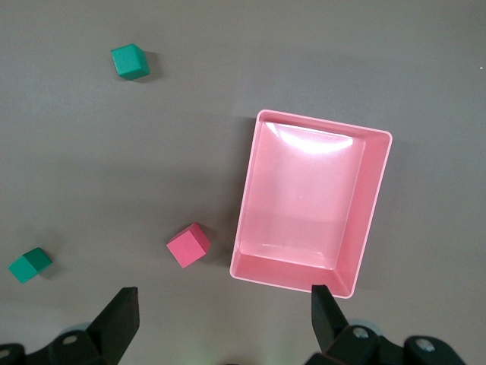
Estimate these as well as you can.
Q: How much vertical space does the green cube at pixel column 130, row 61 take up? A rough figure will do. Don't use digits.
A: five centimetres
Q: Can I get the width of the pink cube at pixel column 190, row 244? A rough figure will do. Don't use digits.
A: eight centimetres
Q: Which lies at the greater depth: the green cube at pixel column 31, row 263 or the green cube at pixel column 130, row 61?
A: the green cube at pixel column 31, row 263
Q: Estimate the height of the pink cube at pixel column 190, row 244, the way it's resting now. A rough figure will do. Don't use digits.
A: six centimetres
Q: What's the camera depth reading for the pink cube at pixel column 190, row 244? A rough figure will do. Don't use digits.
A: sixty centimetres
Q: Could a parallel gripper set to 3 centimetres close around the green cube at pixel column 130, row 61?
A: no
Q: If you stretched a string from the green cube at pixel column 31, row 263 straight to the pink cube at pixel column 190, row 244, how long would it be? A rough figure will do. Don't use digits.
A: thirty-seven centimetres
